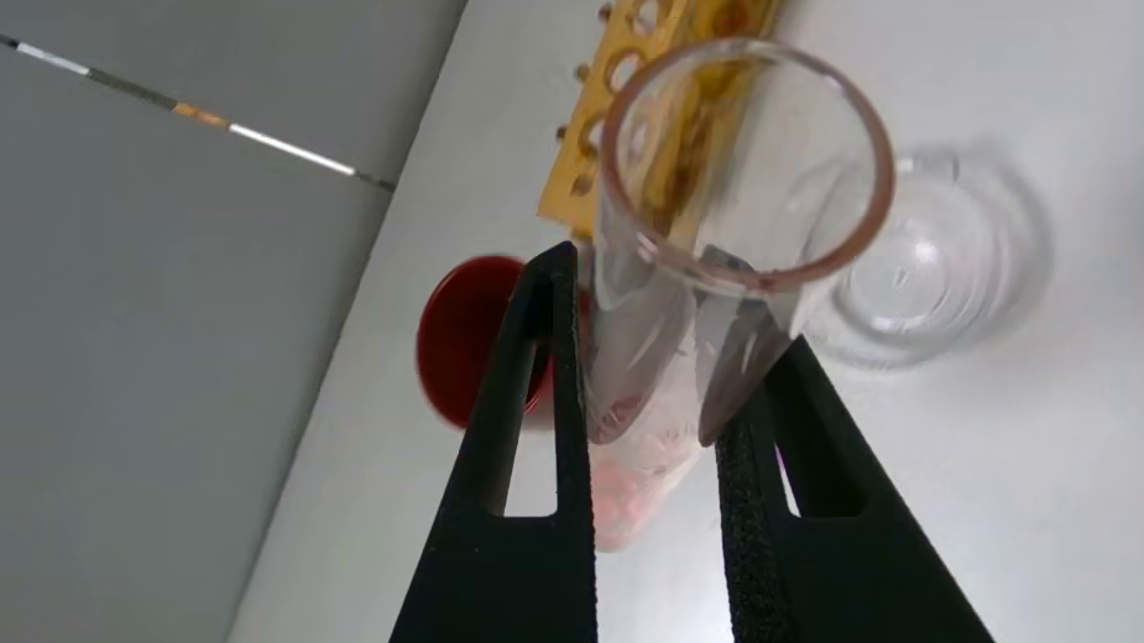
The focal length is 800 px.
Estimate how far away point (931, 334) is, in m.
0.351
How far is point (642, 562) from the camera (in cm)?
41.3
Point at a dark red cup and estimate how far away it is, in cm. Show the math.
Location: (464, 309)
Edges: (432, 404), (484, 256)
Span in pixels = sqrt((484 - 432)**2 + (404 - 256)**2) = 157 px
Real span ~ 7.4 cm
Depth = focal length * real span / span in pixels = 800 * 7.4 / 157 = 37.7 cm
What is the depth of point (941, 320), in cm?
35.0
